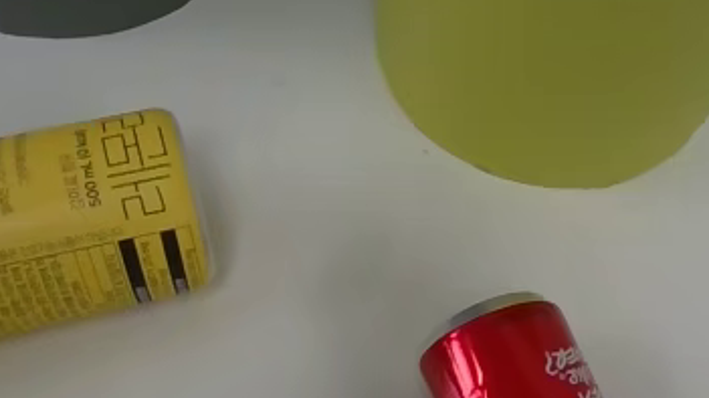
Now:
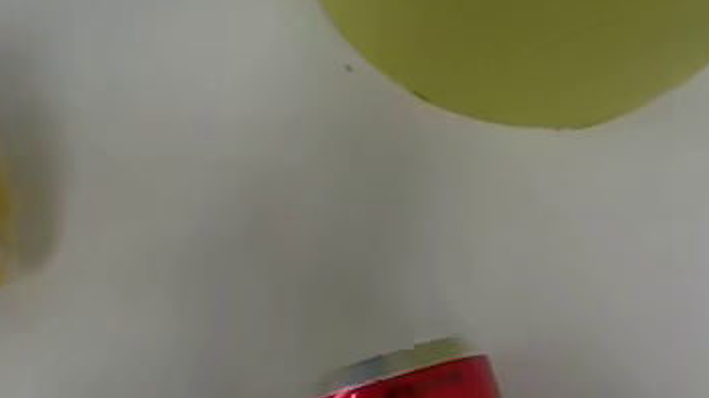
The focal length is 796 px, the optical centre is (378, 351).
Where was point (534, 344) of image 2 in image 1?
[590, 334]
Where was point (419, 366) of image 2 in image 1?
[515, 303]
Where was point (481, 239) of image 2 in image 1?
[540, 262]
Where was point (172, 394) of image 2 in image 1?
[317, 375]
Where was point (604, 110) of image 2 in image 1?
[620, 167]
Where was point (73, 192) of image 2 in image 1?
[237, 239]
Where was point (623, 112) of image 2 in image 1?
[633, 173]
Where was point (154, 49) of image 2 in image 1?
[291, 146]
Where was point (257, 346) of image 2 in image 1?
[379, 340]
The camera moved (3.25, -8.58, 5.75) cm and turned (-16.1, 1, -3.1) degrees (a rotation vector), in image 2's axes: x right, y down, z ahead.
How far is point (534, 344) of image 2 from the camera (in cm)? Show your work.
Same point in image 1: (590, 334)
Lens distortion: small
Corrected for the turn = (590, 334) rotated by (16.1, -1, 3.1) degrees = (591, 115)
Disparity in y = 115 - 344 = -229 px
Pixels from centre = 115 - 351 = -236 px
Depth = (focal length * move down - pixels from centre * move ahead) / disparity = (796 * (-8.58) - (-236) * 5.75) / (-229) = (-6829.68 - (-1357)) / (-229) = -5472.68 / (-229) = 23.9 cm
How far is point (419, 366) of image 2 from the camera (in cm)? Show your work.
Same point in image 1: (515, 303)
Lens distortion: small
Corrected for the turn = (515, 303) rotated by (16.1, -1, 3.1) degrees = (517, 77)
Disparity in y = 77 - 366 = -289 px
Pixels from centre = 77 - 351 = -274 px
Depth = (focal length * move down - pixels from centre * move ahead) / disparity = (796 * (-8.58) - (-274) * 5.75) / (-289) = (-6829.68 - (-1575.5)) / (-289) = -5254.18 / (-289) = 18.2 cm
